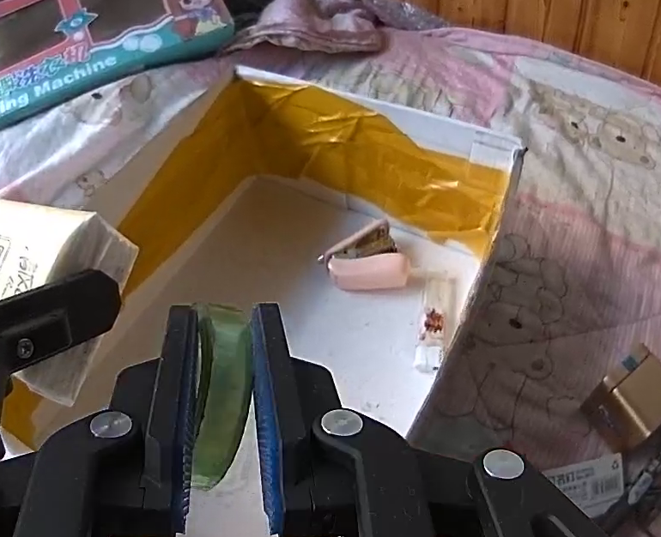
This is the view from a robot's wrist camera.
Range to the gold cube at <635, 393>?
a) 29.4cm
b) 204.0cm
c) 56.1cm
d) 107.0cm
a)
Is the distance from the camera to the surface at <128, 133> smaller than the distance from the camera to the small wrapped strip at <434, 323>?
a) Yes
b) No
b)
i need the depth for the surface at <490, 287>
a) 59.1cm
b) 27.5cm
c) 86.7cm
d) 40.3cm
d)
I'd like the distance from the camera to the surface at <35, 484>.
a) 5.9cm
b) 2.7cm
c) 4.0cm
a)
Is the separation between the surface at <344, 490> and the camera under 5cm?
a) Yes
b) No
b)
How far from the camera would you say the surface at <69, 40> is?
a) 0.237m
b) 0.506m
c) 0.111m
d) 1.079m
b)
